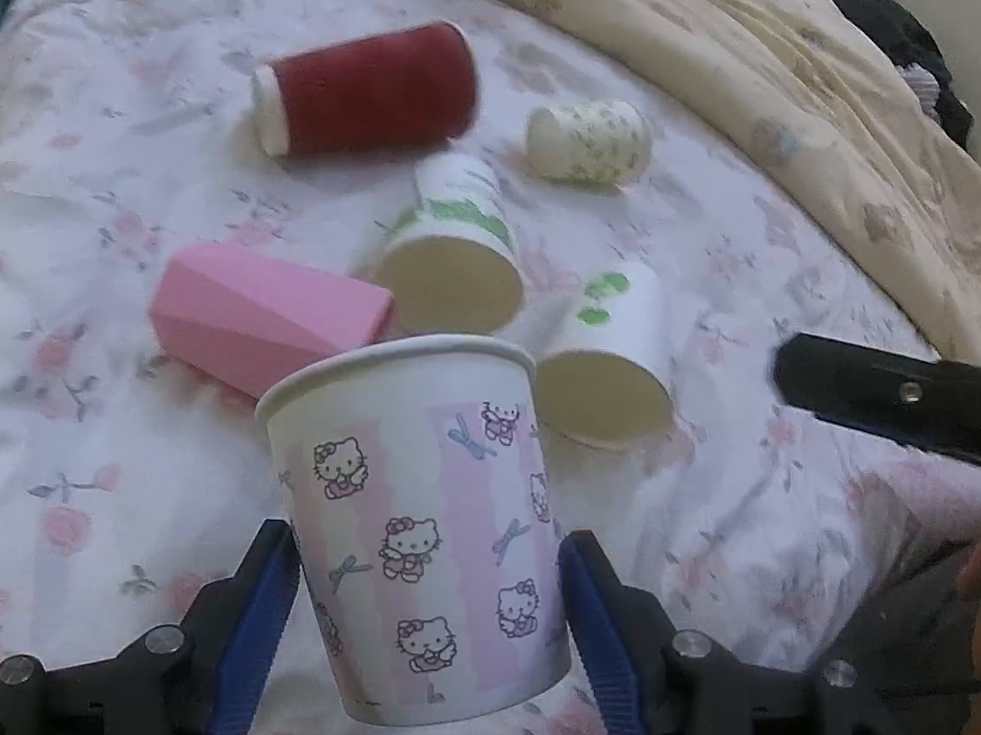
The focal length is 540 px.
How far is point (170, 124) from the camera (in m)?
0.29
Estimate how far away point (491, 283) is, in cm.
23.9
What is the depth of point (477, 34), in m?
0.44
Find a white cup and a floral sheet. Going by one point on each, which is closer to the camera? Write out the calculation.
White cup: pixel (406, 449), depth ≈ 9.4 cm
Floral sheet: pixel (81, 481), depth ≈ 19.4 cm
Depths: 9.4 < 19.4
Closer: white cup
